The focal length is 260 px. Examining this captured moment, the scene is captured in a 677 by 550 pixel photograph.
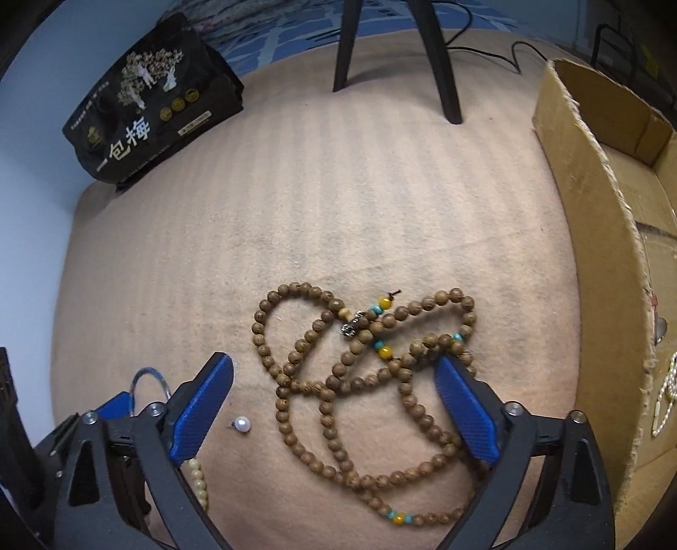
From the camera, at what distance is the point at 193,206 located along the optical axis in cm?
19.6

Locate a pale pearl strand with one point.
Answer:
[664, 402]

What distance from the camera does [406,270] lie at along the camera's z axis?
0.411ft

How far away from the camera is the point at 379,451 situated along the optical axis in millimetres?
101

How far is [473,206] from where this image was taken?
12.5 cm

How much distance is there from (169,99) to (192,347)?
0.861 feet

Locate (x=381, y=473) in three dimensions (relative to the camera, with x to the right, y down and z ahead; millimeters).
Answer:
(22, 90, 97)

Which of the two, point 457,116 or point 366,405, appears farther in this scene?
point 457,116

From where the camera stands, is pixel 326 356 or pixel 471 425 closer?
pixel 471 425

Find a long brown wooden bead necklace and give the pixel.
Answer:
(360,381)

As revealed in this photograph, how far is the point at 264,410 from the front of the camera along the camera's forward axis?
0.403 ft

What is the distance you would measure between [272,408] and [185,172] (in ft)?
0.788

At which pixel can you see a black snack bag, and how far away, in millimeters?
(148, 106), 189 millimeters

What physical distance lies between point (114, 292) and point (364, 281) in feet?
0.836

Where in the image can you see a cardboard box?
[593,203]

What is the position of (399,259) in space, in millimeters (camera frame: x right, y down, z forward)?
(33, -11, 129)

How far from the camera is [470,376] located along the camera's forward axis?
0.285 ft

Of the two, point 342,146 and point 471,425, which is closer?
point 471,425

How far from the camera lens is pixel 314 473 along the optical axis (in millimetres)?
104

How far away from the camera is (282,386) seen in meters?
0.118
